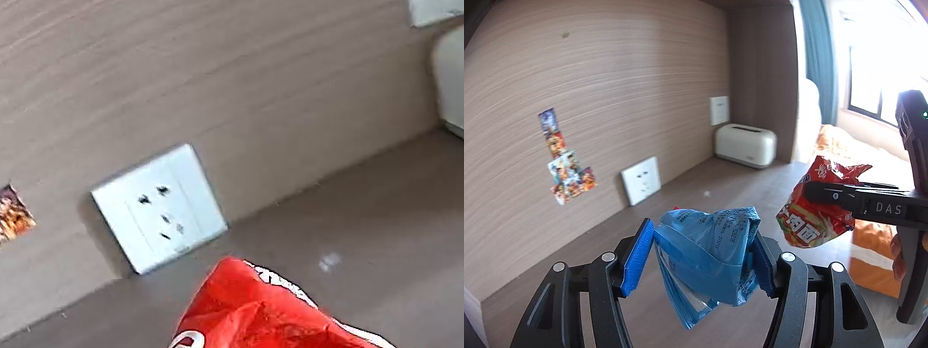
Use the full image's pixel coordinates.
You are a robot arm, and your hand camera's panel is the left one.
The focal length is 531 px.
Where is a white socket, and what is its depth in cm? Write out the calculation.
Location: (160, 208)
Edges: (111, 234), (211, 184)
Apparent size = sqrt((211 - 111)^2 + (234 - 184)^2) = 112 px
Real size: about 8.9 cm
Distance from the camera = focal length * real size / apparent size = 531 * 8.9 / 112 = 42.2 cm
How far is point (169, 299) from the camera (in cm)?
39.3
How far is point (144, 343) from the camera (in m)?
0.360
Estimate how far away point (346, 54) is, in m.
0.411
